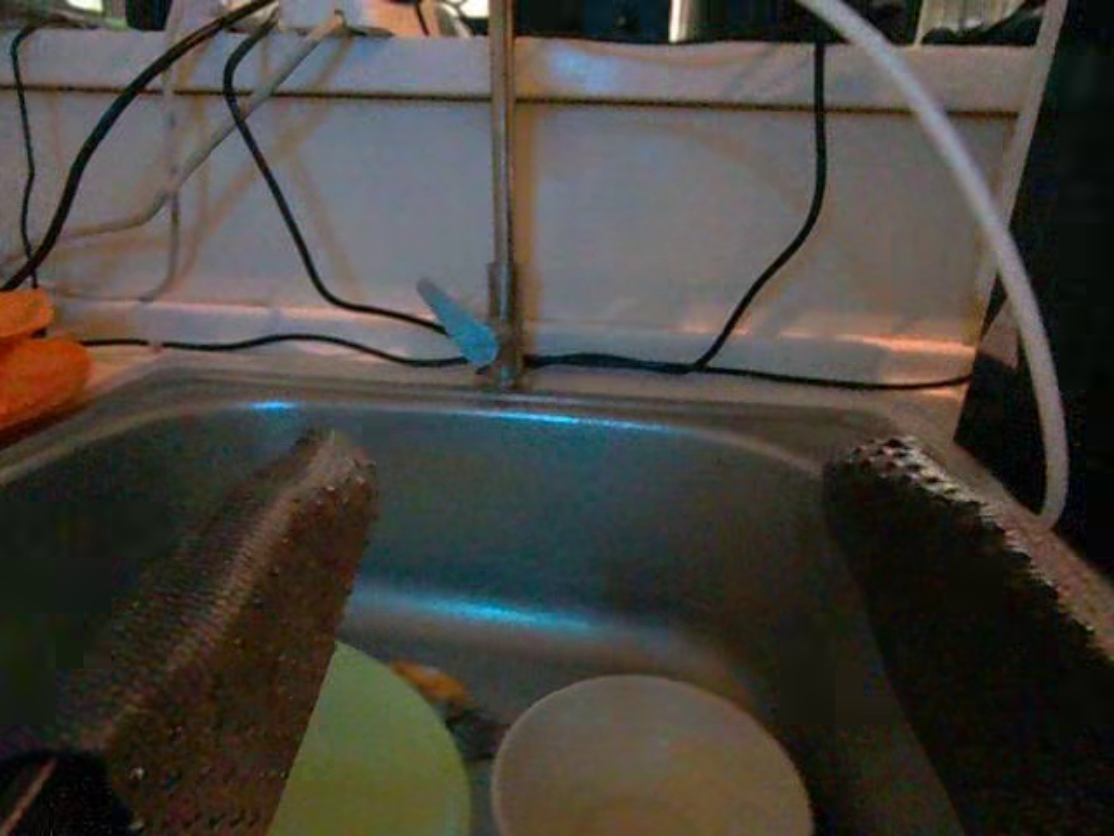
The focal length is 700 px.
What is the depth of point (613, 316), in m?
0.549
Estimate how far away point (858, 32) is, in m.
0.242
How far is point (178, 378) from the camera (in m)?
0.513
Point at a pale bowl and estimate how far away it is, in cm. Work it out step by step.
Pixel: (650, 763)
Opposite edges: (496, 755), (787, 755)
Apparent span = 787 - 496 = 291 px
True span ≈ 16.2 cm
Depth = focal length · true span / apparent span = 700 · 16.2 / 291 = 39.0 cm
